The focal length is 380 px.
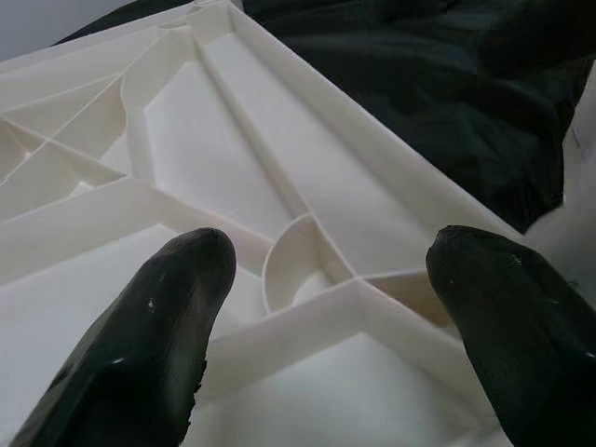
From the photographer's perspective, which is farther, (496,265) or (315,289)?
(315,289)

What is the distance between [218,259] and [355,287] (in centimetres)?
4.8

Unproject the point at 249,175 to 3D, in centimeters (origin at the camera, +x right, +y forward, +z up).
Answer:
(-2.5, 17.9, 2.4)

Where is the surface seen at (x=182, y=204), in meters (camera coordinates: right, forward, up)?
(-0.050, 0.158, 0.009)

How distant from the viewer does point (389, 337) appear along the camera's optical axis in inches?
4.67

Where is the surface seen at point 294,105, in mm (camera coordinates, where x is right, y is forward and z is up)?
(-4, 207, 66)

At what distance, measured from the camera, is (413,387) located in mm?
112

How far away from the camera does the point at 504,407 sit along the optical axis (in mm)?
69

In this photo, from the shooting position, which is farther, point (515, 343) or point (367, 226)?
point (367, 226)

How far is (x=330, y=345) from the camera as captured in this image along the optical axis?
0.124 metres

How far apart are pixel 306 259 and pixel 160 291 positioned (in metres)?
0.079

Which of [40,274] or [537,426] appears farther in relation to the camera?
[40,274]

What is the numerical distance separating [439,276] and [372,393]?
43 mm

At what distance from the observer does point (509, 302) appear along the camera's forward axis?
6.6cm

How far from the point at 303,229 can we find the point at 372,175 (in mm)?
47

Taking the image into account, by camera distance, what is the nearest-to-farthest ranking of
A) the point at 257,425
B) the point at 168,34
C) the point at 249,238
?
1. the point at 257,425
2. the point at 249,238
3. the point at 168,34

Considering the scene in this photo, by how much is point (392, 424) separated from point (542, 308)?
6.3cm

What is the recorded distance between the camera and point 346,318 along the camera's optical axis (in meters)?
0.123

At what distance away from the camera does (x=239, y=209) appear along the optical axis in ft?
0.543

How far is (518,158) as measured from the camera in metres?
0.198

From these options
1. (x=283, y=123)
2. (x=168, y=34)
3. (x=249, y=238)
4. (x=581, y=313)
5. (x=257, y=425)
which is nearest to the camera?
(x=581, y=313)

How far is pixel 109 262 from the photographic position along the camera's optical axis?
157 millimetres

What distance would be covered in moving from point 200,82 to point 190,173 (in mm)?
88
